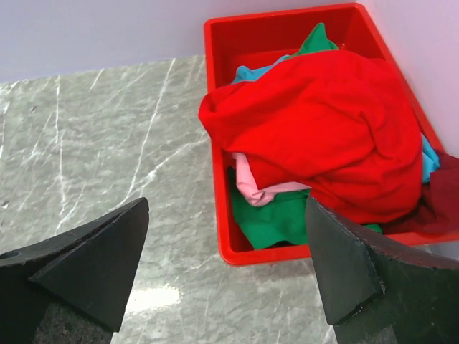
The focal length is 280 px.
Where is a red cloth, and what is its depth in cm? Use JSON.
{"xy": [325, 122], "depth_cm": 34.7}
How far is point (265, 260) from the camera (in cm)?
29.9
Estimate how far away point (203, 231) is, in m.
0.399
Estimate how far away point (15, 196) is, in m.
0.445
